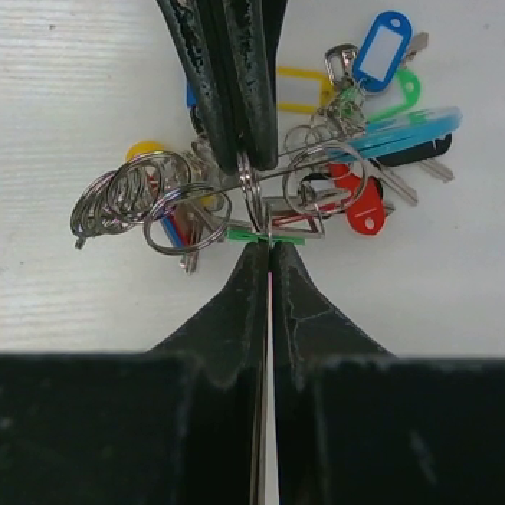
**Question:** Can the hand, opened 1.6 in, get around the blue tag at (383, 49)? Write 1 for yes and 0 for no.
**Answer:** 1

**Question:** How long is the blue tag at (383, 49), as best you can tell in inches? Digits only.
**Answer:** 1.7

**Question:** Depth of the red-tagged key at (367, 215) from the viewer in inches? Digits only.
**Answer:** 11.6

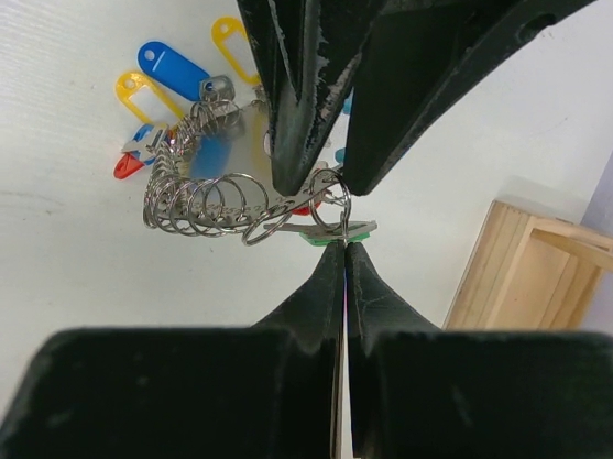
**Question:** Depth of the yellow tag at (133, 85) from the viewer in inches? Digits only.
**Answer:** 10.3

